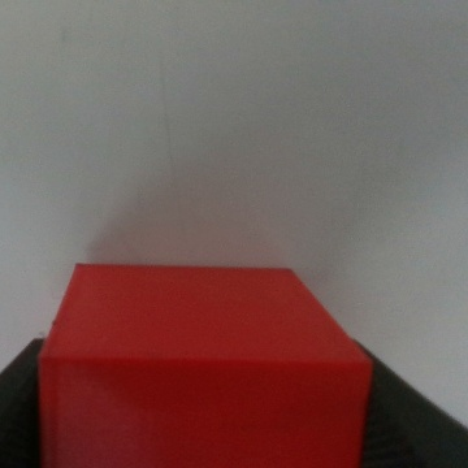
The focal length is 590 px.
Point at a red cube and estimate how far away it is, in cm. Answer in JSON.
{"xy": [206, 372], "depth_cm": 9.5}
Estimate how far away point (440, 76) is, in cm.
12.6
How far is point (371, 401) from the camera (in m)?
0.094
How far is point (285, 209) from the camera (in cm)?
13.4
